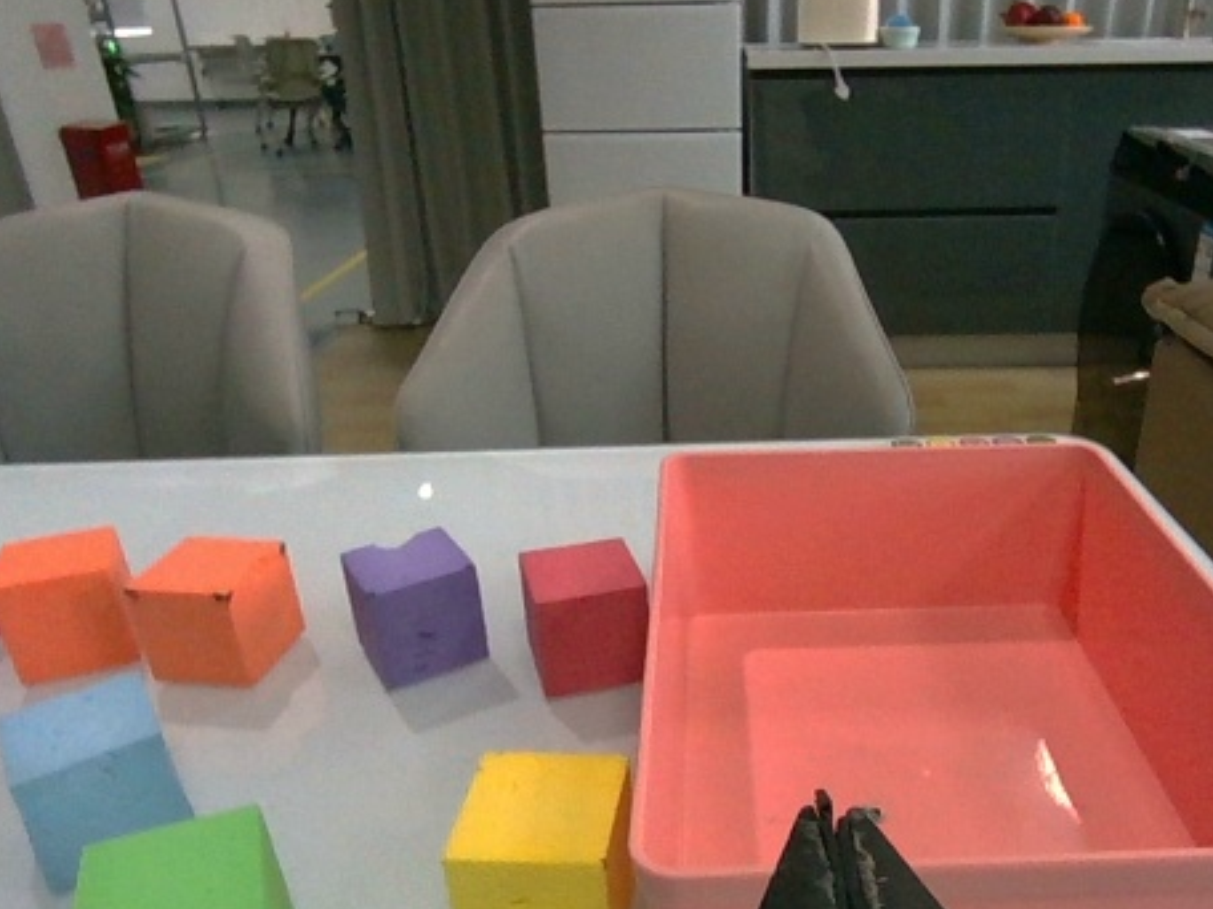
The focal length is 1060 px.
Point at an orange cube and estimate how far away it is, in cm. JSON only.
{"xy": [216, 612], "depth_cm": 56.0}
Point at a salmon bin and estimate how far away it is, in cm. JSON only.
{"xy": [980, 644], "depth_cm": 60.1}
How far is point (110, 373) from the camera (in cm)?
107.8
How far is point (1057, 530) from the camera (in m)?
0.611
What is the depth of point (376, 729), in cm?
55.6
